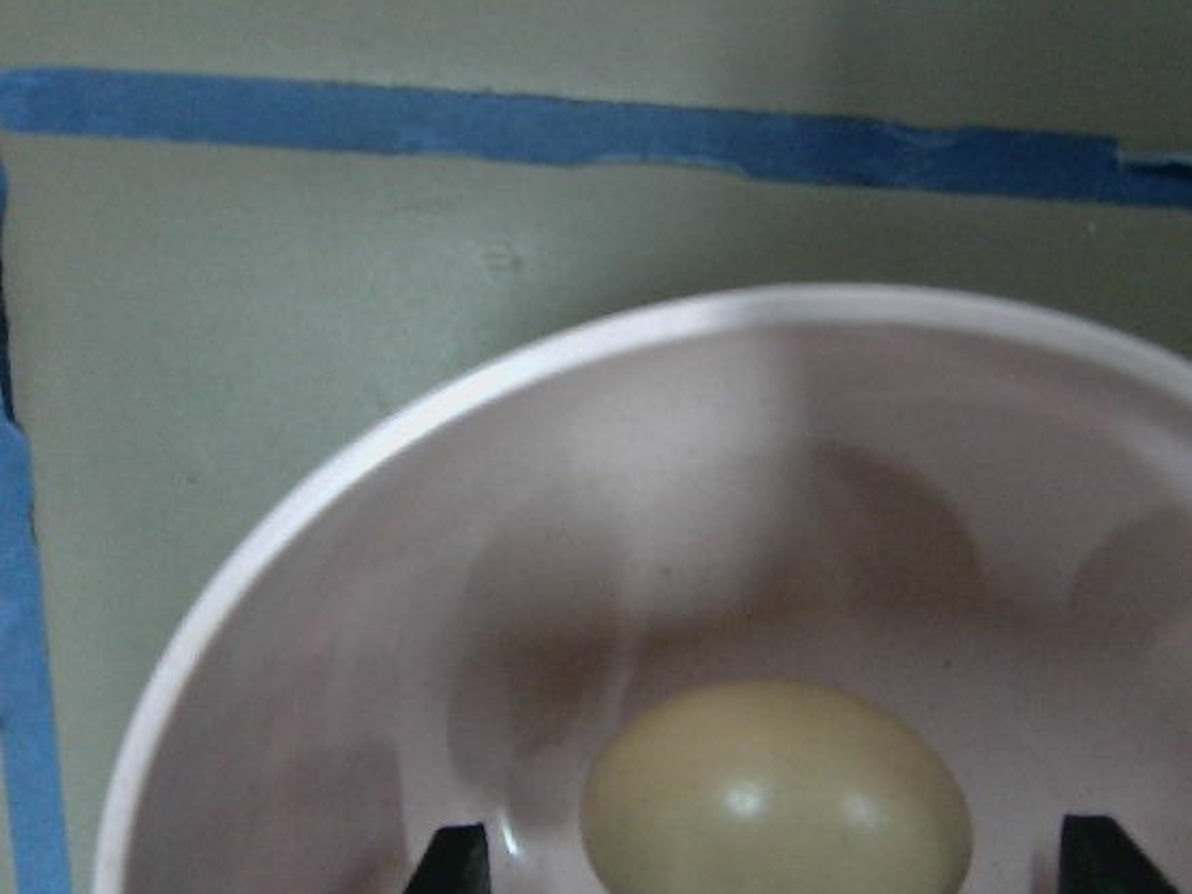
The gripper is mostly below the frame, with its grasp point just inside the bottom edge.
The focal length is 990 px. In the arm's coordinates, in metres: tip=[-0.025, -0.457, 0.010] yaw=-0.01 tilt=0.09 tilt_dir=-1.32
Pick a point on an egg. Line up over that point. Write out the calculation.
Egg: pixel (777, 826)
Spot straight below the gripper: (767, 853)
Gap right in the picture ≈ -0.001 m
Gap up in the picture ≈ 0.019 m
Picture right, in the arm's axes = (cos(yaw), sin(yaw)) = (cos(-0.01), sin(-0.01)) = (1.000, -0.010)
Picture up, in the arm's axes = (-sin(yaw), cos(yaw)) = (0.010, 1.000)
Move = gap right · picture right + gap up · picture up = -0.001 · (1.000, -0.010) + 0.019 · (0.010, 1.000) = (-0.001, 0.019) m
Target = tip + move = (-0.025, -0.457) + (-0.001, 0.019) = (-0.026, -0.438) m
Length of the move = √((-0.001)² + 0.019²) = 0.019 m
Lined up already (within 0.02 m)? 0.019 < 0.02, so yes
